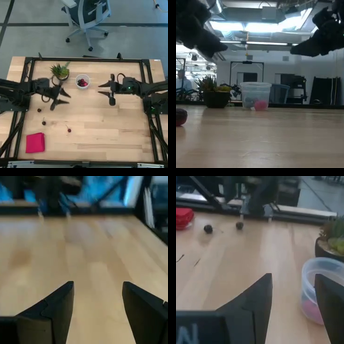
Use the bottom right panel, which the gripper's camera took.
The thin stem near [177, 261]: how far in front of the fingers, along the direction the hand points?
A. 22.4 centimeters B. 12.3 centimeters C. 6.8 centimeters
A

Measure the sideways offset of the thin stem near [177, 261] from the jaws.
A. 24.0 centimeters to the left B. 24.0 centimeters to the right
A

